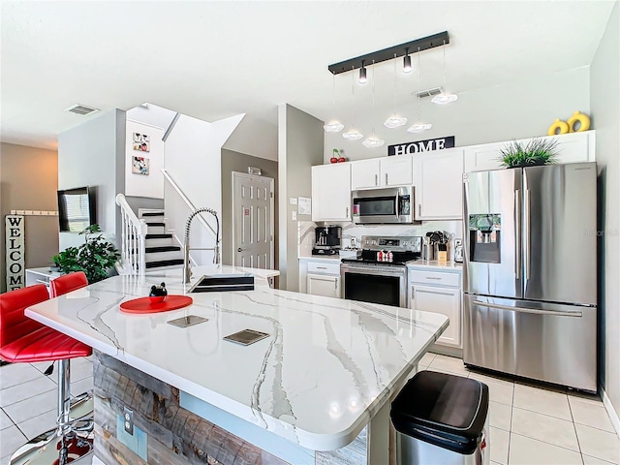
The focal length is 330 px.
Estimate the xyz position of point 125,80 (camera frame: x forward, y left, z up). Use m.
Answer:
(3.39, 1.87, 1.54)

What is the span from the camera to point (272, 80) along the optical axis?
11.1 feet

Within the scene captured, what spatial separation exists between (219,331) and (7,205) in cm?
653

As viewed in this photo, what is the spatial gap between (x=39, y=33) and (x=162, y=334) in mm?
2753

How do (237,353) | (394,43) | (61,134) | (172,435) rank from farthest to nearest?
(61,134), (394,43), (172,435), (237,353)

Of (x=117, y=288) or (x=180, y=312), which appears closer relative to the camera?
(x=180, y=312)

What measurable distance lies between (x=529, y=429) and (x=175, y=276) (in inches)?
107

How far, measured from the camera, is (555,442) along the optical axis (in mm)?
2082

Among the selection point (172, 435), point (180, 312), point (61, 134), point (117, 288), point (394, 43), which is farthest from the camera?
point (61, 134)

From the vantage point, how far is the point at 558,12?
7.63 feet

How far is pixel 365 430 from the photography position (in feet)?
2.96

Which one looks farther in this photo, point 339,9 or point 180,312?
point 339,9

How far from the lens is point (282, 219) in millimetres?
4043

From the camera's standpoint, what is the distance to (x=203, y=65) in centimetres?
305

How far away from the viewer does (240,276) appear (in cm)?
248

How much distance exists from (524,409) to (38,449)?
3247 millimetres

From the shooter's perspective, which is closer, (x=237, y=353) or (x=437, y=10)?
(x=237, y=353)

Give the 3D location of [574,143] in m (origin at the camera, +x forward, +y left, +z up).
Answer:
(2.95, -2.34, 0.78)

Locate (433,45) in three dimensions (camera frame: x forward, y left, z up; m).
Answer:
(2.67, -0.99, 1.50)

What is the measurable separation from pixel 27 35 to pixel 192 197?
3005 millimetres

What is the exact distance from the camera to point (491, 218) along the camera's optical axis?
9.69 ft

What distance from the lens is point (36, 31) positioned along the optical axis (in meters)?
2.53

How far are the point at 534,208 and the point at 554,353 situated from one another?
3.89 feet
